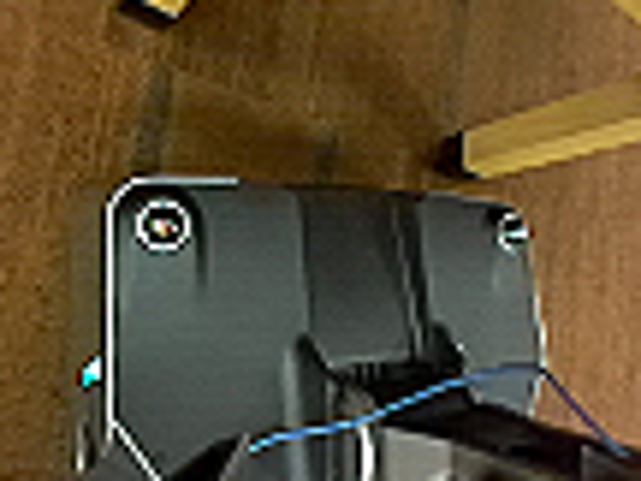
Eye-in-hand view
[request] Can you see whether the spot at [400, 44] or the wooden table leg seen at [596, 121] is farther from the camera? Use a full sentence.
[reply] Between the spot at [400, 44] and the wooden table leg seen at [596, 121], the object deeper in the scene is the spot at [400, 44].
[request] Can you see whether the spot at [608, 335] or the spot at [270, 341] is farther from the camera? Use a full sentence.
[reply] Between the spot at [608, 335] and the spot at [270, 341], the object deeper in the scene is the spot at [608, 335].
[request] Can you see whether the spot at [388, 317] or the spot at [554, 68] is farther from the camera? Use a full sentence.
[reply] Between the spot at [388, 317] and the spot at [554, 68], the object deeper in the scene is the spot at [554, 68].
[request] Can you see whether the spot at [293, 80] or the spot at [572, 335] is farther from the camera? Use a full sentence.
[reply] Between the spot at [293, 80] and the spot at [572, 335], the object deeper in the scene is the spot at [572, 335].
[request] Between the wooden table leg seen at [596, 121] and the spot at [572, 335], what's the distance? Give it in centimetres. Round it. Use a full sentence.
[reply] Measured point to point, the wooden table leg seen at [596, 121] and the spot at [572, 335] are 73 centimeters apart.
